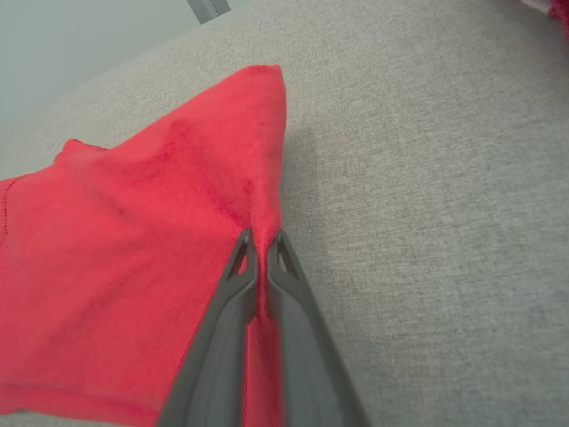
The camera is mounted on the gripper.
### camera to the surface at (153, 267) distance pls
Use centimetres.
13.7 centimetres

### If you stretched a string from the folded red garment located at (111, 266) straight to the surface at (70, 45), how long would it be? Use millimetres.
742 millimetres

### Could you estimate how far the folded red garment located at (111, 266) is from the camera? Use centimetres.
14.4 centimetres

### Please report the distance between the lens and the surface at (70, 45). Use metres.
0.608 metres

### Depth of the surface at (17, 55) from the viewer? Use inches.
24.1 inches

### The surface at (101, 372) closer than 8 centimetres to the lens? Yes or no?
no

